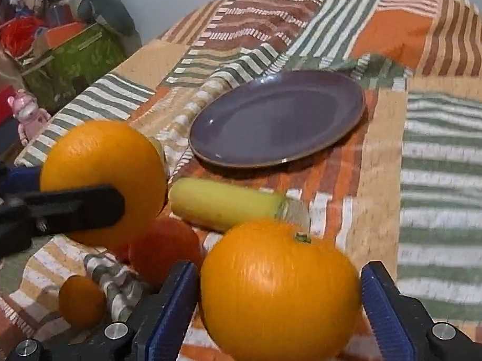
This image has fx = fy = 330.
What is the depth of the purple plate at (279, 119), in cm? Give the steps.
Real size ≈ 19.1 cm
Edges: (189, 140), (363, 97)
Size in pixels = √((363 - 189)² + (140 - 97)²) = 179 px
Distance = focal length · real size / size in pixels = 330 · 19.1 / 179 = 35.2 cm
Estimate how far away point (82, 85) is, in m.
1.085
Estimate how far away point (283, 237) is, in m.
0.111
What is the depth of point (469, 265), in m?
0.174
